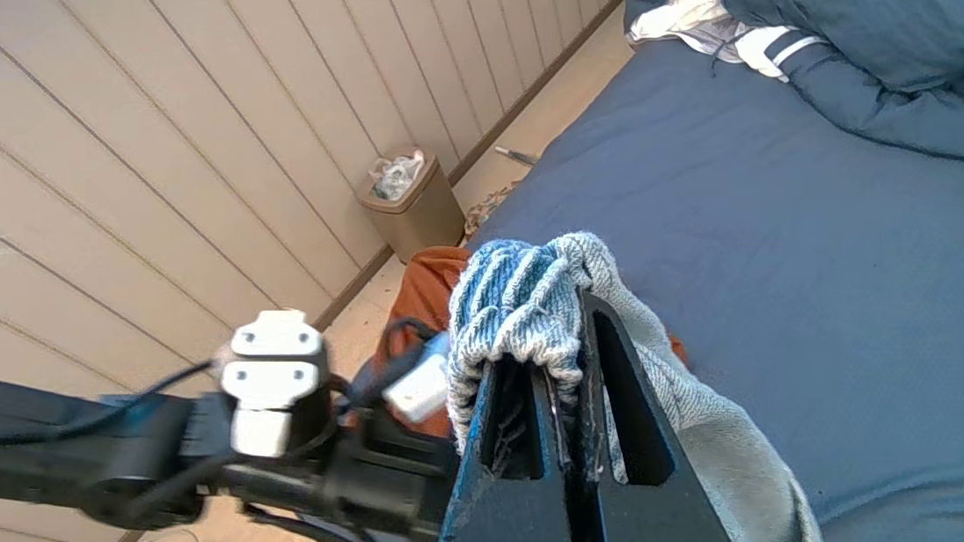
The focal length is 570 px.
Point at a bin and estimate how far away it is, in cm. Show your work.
Position in the image: (419, 221)
Endpoints: (376, 226), (452, 191)
Span in the image = √((452 - 376)² + (226 - 191)²) = 84 px
Physical span ≈ 25.6 cm
Depth = focal length · physical span / span in the image = 570 · 25.6 / 84 = 173.7 cm
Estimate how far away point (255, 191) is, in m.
1.448
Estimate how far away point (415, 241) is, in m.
1.719
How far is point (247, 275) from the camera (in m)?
1.524
